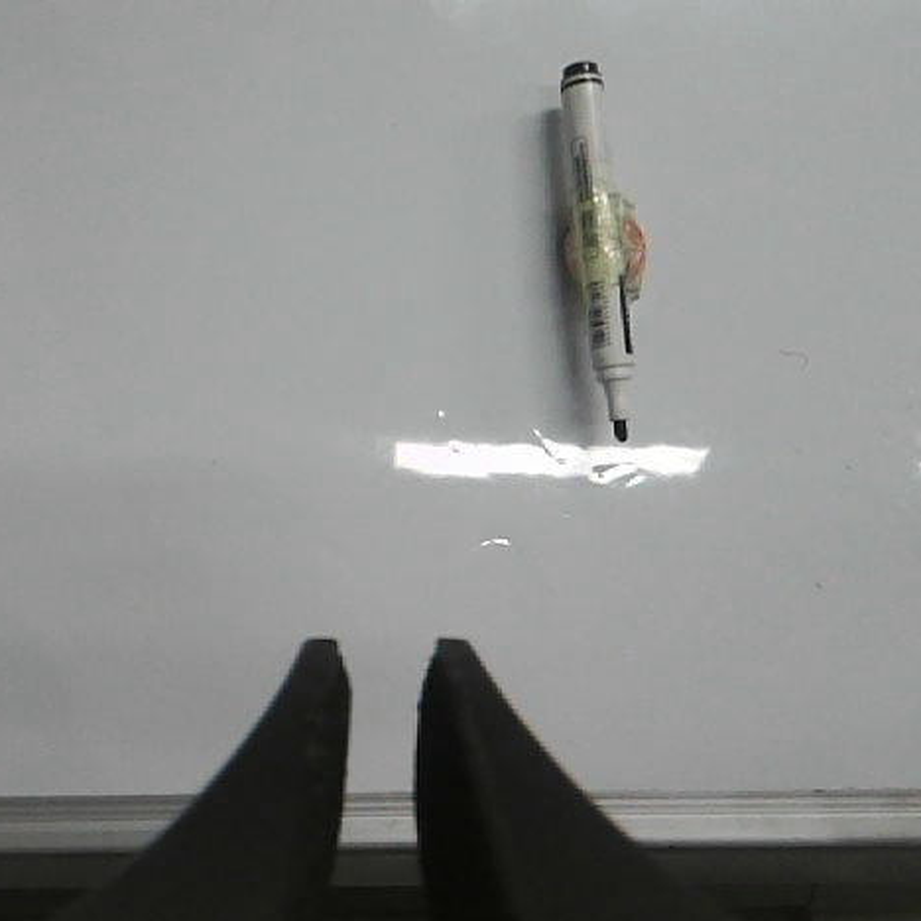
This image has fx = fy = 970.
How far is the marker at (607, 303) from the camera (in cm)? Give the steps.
Real size ≈ 13.4 cm
Edges: (583, 61), (621, 441)
Apparent size = sqrt((621 - 583)^2 + (441 - 61)^2) = 382 px
Distance = focal length * real size / apparent size = 970 * 13.4 / 382 = 34.0 cm
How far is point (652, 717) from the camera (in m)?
0.354
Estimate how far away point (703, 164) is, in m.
0.370
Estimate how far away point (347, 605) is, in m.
0.351
